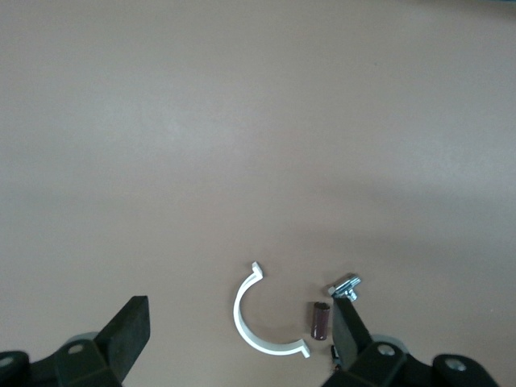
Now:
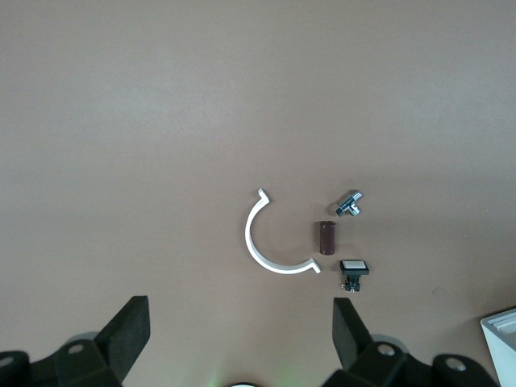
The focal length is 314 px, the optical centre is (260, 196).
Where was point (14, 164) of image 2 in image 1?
[3, 208]
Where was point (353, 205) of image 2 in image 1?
[350, 291]
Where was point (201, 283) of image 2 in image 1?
[182, 352]
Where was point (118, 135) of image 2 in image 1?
[114, 191]
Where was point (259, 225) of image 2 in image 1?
[249, 299]
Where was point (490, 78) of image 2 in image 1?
[503, 175]
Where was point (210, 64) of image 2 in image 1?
[215, 131]
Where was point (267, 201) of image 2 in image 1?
[260, 277]
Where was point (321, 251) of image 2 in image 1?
[312, 334]
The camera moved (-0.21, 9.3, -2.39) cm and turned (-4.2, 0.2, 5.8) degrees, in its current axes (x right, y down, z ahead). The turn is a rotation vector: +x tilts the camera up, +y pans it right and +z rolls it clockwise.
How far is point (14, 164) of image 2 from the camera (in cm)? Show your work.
Match in image 1: (3, 208)
Lens distortion: small
Without the rotation = (3, 208) rotated by (4.2, -0.2, -5.8) degrees = (3, 211)
Parallax in y = 211 - 164 = 47 px
Pixels from centre = 211 - 196 = 15 px
Depth = (focal length × move down - pixels from centre × move ahead) / parallax = (314 × 9.3 - 15 × (-2.39)) / 47 = (2920.2 - (-35.85)) / 47 = 2956.05 / 47 = 62.9 cm
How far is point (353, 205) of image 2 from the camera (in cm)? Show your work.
Match in image 1: (350, 291)
Lens distortion: small
Without the rotation = (350, 291) rotated by (4.2, -0.2, -5.8) degrees = (355, 257)
Parallax in y = 257 - 205 = 52 px
Pixels from centre = 257 - 196 = 61 px
Depth = (focal length × move down - pixels from centre × move ahead) / parallax = (314 × 9.3 - 61 × (-2.39)) / 52 = (2920.2 - (-145.79)) / 52 = 3065.99 / 52 = 59.0 cm
